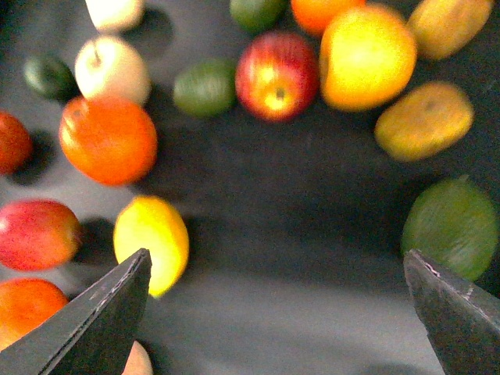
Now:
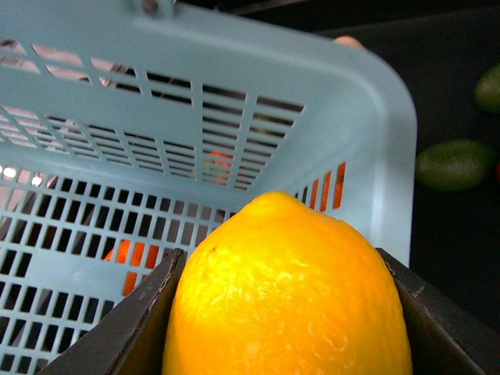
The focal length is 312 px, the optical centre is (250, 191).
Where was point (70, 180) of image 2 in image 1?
out of view
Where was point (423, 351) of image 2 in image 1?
on the gripper
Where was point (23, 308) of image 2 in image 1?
out of view
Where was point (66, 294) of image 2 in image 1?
out of view
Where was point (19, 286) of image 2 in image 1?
out of view
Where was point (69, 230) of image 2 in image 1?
out of view
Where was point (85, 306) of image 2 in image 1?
out of view
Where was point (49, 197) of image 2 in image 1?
out of view
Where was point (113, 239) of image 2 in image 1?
out of view
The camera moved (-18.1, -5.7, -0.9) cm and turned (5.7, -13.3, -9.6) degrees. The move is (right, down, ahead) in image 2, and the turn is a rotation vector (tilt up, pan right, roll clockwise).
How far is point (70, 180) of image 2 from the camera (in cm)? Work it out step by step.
Same point in image 1: out of view, so can't triangulate
Depth ~ 30.3 cm
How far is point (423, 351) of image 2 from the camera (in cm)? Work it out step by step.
Same point in image 1: it moves with the camera, so can't triangulate
Depth ~ 7.2 cm
